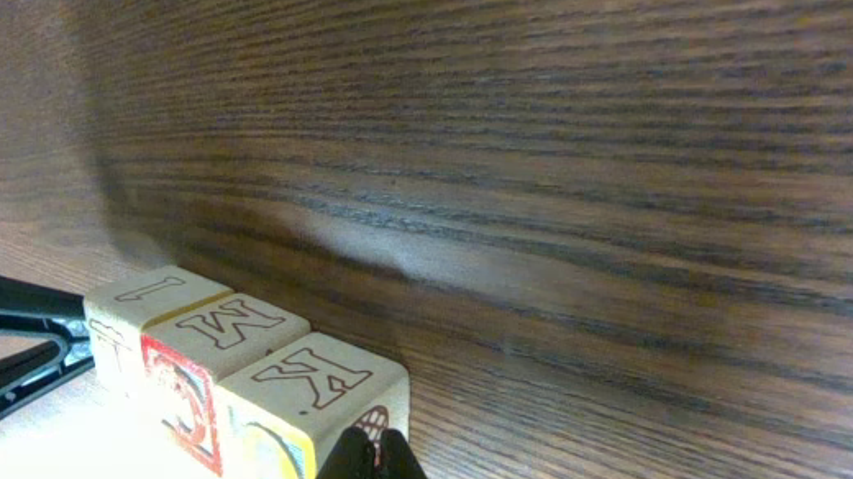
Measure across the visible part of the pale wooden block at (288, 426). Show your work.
True size ~ 4.2 cm
Edges: (225, 475), (379, 357)
Size in the image = sqrt((379 - 225)**2 + (475 - 357)**2) = 194 px
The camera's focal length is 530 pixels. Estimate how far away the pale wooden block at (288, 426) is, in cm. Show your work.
Depth = focal length * true size / size in the image = 530 * 4.2 / 194 = 11.5 cm
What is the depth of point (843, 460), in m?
0.072
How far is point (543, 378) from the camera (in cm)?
9.8
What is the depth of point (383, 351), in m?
0.122
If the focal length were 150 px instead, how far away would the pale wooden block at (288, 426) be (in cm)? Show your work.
Depth = focal length * true size / size in the image = 150 * 4.2 / 194 = 3.2 cm
